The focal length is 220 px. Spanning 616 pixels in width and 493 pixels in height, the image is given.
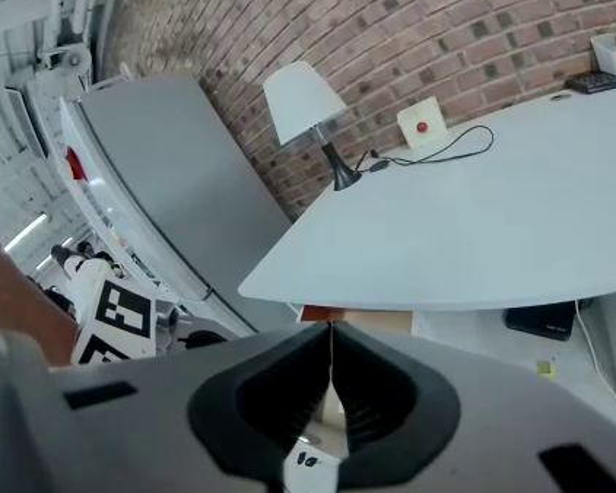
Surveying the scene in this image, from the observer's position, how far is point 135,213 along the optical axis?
621 millimetres

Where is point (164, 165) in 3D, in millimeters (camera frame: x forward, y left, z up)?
(696, 522, 272)

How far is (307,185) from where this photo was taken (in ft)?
3.225

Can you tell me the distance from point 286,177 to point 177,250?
1.864 feet

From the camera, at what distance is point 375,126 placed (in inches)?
25.34

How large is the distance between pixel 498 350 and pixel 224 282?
41.29 inches

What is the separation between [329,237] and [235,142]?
86.5cm

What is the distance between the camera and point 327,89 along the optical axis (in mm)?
479

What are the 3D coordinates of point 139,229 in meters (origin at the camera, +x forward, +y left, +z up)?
(0.640, 0.550, 0.040)

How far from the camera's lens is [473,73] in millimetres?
386

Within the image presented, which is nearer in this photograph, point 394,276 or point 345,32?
point 394,276

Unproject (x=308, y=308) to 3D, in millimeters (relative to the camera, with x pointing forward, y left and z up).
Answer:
(551, 0, -156)

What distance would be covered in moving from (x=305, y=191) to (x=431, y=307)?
889mm

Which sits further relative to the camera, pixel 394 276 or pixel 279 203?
pixel 279 203

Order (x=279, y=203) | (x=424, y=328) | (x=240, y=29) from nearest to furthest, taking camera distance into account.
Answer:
(x=424, y=328)
(x=240, y=29)
(x=279, y=203)

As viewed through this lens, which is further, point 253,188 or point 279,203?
point 279,203

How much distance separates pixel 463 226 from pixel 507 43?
589 millimetres

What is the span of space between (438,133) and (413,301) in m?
0.508

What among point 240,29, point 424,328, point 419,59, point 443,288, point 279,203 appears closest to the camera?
point 443,288

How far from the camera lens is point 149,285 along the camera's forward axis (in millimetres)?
1036

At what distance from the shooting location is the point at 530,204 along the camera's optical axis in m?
0.175

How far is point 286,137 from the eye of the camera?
0.531 meters

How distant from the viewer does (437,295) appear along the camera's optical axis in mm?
191
